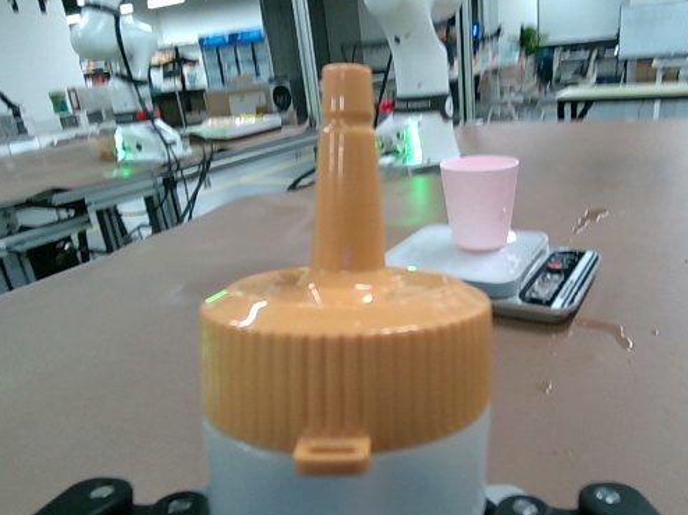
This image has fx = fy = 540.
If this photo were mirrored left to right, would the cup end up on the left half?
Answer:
yes
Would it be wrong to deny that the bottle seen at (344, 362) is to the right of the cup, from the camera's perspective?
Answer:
no
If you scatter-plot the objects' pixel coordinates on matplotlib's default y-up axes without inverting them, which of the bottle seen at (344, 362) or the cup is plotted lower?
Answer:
the cup
